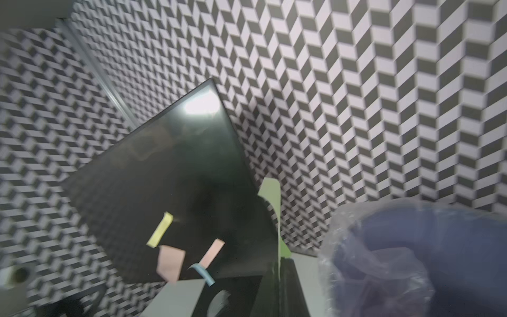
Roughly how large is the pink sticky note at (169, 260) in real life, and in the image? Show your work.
Real span ≈ 8.6 cm
Edges: (164, 279), (173, 247)
Apparent span = √((173 - 164)² + (279 - 247)²) = 33 px
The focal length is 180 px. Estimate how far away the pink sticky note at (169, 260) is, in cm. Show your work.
Depth = focal length · real span / apparent span = 180 · 8.6 / 33 = 46.9 cm
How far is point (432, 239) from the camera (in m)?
0.29
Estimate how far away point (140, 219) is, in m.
0.44
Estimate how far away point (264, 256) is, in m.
0.35
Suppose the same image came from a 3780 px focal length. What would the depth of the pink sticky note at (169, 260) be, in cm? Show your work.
Depth = focal length · real span / apparent span = 3780 · 8.6 / 33 = 985.1 cm
